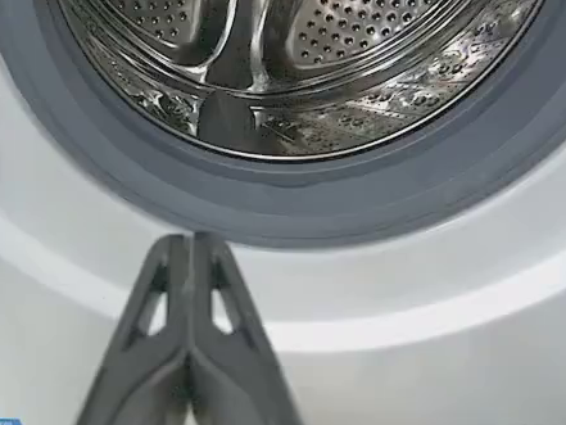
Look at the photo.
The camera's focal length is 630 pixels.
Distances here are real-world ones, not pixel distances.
d(point 517,364, point 443,403): 0.064 m
point 54,168 camera distance: 0.395 m
spatial distance point 439,353 to point 185,18: 0.292 m
